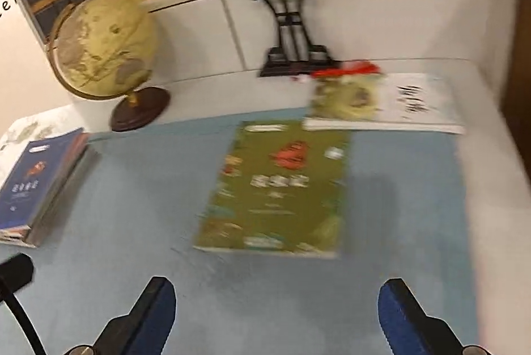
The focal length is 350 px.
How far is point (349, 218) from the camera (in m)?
0.375
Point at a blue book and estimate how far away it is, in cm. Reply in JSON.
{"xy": [34, 182], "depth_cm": 49.3}
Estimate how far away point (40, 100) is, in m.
1.755
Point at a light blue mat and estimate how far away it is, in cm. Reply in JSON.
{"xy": [395, 216], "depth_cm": 36.2}
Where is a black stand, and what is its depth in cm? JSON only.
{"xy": [288, 61], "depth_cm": 61.7}
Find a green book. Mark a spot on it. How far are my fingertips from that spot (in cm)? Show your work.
Where the fingertips would meet: at (277, 287), depth ≈ 12.9 cm
Green book: at (278, 188), depth ≈ 42.7 cm
Forward = object depth - fingertip depth = 42.7 - 12.9 = 29.8 cm
Right of the fingertips ≈ 0.4 cm
Down from the fingertips ≈ -3.9 cm
Total distance = √(forward² + right² + down²) = √(29.8² + 0.4² + (-3.9)²) = 30.1 cm
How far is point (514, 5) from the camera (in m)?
0.419
